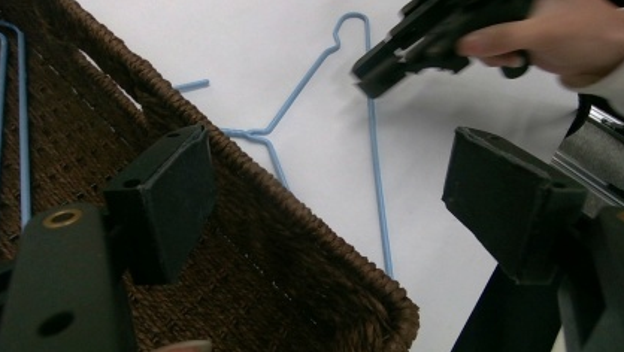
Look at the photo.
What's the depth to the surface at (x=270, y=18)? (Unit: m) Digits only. 0.354
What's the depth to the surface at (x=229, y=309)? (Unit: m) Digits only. 0.195
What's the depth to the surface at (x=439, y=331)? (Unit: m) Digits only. 0.215
